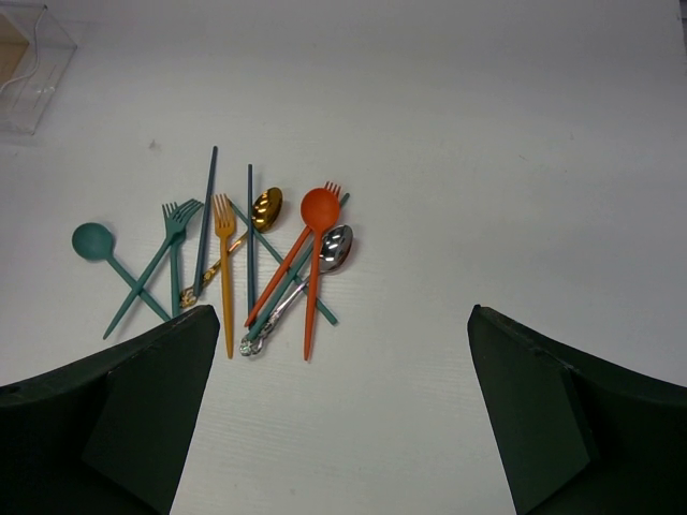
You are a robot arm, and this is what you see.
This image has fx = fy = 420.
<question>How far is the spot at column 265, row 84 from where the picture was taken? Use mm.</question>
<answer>533 millimetres</answer>
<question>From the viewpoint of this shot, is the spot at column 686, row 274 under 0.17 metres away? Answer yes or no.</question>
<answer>no</answer>
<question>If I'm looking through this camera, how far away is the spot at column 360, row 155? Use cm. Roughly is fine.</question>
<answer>48 centimetres</answer>
